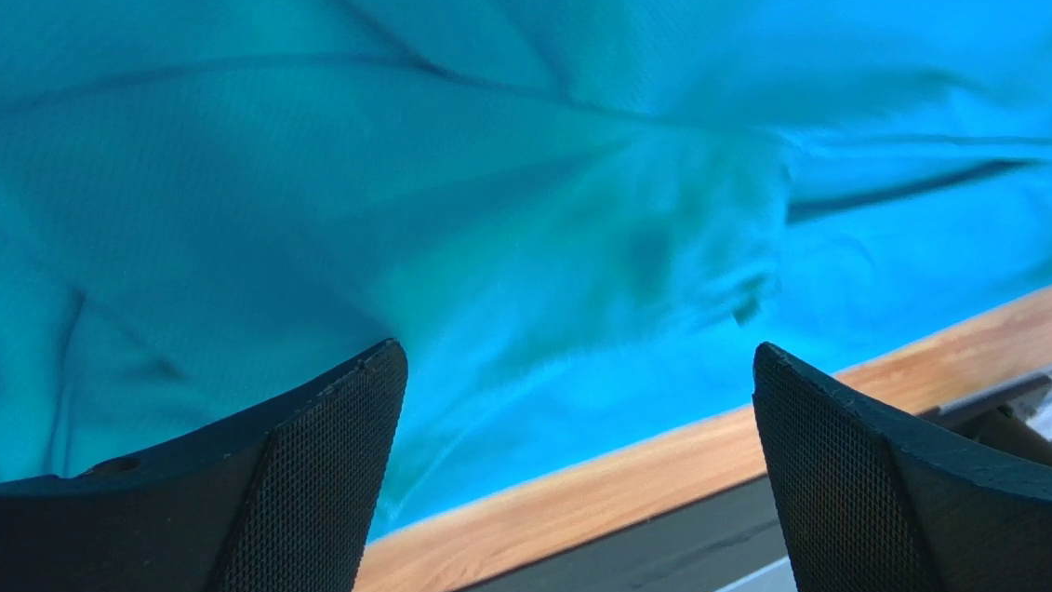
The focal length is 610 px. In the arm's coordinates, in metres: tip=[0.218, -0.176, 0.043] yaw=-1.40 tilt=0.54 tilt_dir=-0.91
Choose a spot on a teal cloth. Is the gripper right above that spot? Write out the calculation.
Teal cloth: at (586, 160)
Where the gripper would land: (516, 272)
Error right in the picture ≈ 0.023 m
Error up in the picture ≈ 0.031 m
Picture right, in the arm's axes = (cos(yaw), sin(yaw)) = (cos(-1.40), sin(-1.40)) = (0.170, -0.985)
Picture up, in the arm's axes = (-sin(yaw), cos(yaw)) = (0.985, 0.170)
Move = error right × picture right + error up × picture up = 0.023 × (0.170, -0.985) + 0.031 × (0.985, 0.170) = (0.034, -0.017) m
Goal = tip + move = (0.218, -0.176) + (0.034, -0.017) = (0.252, -0.193) m
Length of the move = √(0.034² + (-0.017)²) = 0.038 m
Lined up (within 0.02 m)? 0.038 ≥ 0.02, so no
